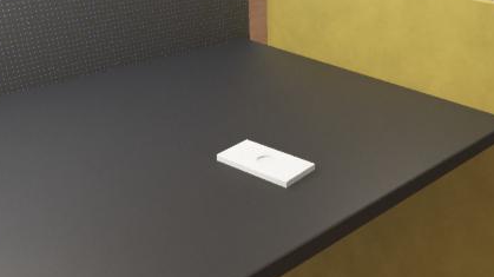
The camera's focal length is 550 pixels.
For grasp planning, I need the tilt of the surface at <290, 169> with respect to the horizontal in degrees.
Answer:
0
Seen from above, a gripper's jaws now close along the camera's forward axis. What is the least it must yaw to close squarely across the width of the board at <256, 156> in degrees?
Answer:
42
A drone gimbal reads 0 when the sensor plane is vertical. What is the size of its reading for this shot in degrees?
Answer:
25
